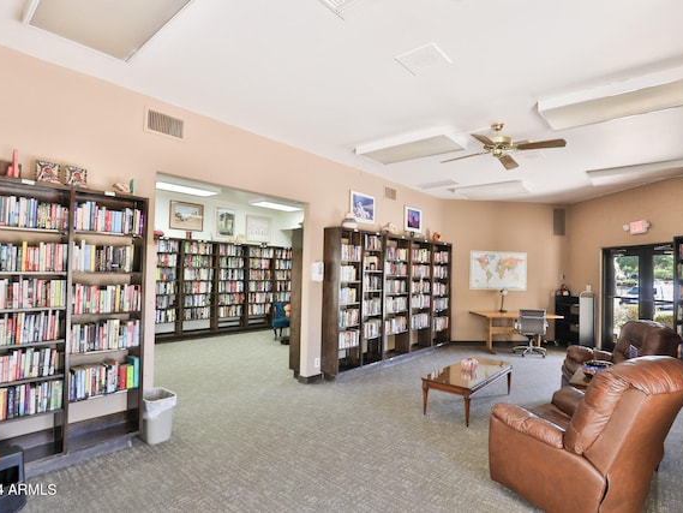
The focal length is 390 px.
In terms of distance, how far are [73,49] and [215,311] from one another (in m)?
6.57

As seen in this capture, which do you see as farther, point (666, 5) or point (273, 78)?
point (273, 78)

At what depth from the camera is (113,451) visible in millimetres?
3300

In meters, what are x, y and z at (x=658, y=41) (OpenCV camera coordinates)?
(2.19, -1.48, 2.64)

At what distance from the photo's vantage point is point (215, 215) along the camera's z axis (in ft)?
30.2

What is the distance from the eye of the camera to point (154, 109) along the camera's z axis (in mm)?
3805

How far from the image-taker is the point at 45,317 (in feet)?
9.86

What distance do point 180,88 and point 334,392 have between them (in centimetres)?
378

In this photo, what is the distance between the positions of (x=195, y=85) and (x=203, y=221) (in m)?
5.77

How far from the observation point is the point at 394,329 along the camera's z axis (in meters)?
6.55

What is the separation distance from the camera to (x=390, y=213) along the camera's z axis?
689cm

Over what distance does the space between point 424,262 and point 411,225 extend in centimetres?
75

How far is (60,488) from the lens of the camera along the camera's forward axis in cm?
277

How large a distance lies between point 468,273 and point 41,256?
7430mm

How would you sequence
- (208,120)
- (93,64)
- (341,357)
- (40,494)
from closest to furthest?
(40,494) → (93,64) → (208,120) → (341,357)

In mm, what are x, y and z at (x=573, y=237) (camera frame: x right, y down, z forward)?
(5086, -422, 8438)

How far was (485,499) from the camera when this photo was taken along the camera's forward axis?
2.63 meters

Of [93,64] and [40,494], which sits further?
[93,64]

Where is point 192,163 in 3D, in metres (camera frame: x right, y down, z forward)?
(-1.53, -0.95, 4.09)

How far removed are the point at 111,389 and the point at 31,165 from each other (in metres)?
1.89

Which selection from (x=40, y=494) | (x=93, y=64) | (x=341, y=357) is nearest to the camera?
(x=40, y=494)

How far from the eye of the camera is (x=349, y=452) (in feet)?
11.0

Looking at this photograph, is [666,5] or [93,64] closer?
[666,5]
